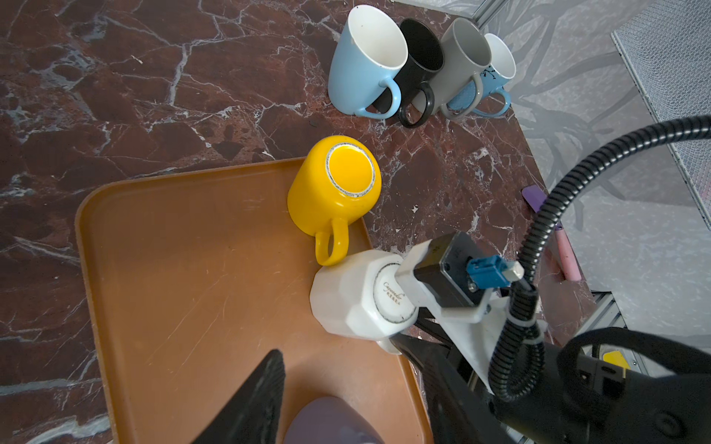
Prompt: how far is the thick loop handle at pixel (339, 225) from the camera along each axis (x right, y forward, z up)? give three numbers in centimetres.
Response: [-1.4, 23.8, -0.4]

